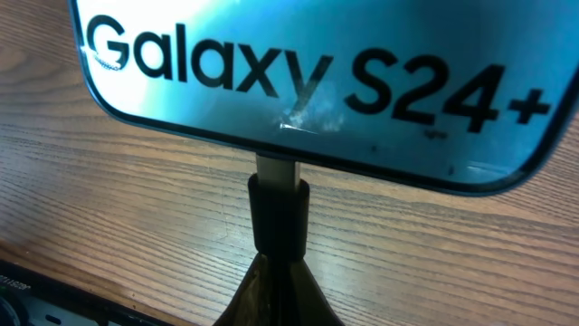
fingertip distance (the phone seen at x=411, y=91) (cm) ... 7.2
